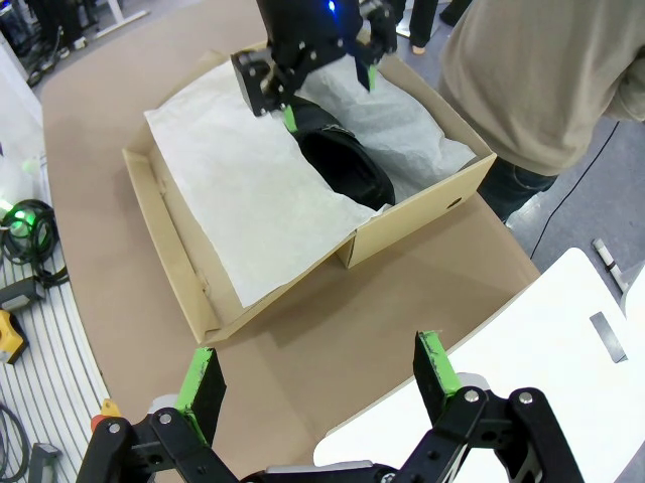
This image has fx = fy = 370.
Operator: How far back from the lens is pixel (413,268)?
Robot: 447 millimetres.
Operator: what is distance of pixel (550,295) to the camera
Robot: 299 millimetres.
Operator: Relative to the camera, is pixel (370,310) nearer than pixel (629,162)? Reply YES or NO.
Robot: YES.
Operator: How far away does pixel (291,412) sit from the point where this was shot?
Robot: 389 millimetres.
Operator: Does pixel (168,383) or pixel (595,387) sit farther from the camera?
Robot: Pixel (168,383).
